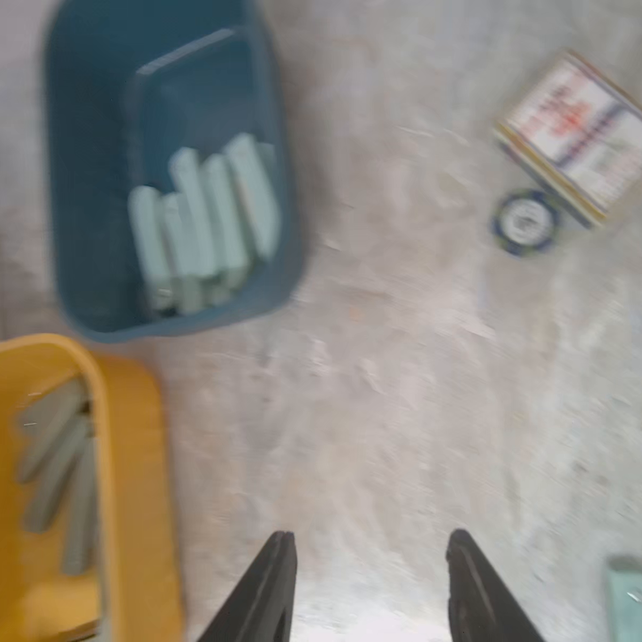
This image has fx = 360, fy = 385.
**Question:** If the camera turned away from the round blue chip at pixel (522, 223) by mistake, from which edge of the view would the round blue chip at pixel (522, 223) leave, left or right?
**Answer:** right

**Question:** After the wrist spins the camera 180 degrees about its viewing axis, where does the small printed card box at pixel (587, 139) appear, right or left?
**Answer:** left

